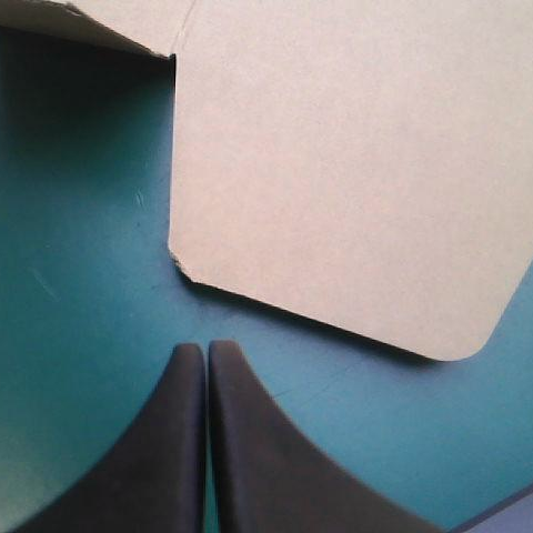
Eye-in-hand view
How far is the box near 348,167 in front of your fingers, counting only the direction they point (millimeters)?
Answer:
That'd be 133 mm.
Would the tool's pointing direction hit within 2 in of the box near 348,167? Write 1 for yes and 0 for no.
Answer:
0
